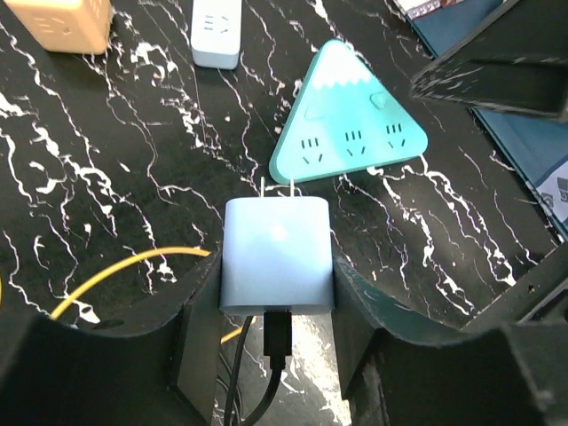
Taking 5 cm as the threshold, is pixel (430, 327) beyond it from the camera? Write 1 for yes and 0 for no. 1
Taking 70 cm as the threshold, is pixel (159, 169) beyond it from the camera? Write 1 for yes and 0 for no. 0
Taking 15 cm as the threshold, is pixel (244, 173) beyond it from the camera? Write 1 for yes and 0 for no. 1
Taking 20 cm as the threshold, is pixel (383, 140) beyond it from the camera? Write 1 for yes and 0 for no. 1
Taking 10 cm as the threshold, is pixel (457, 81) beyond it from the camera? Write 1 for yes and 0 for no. 1
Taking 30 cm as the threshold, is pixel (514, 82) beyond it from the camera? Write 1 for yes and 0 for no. 0
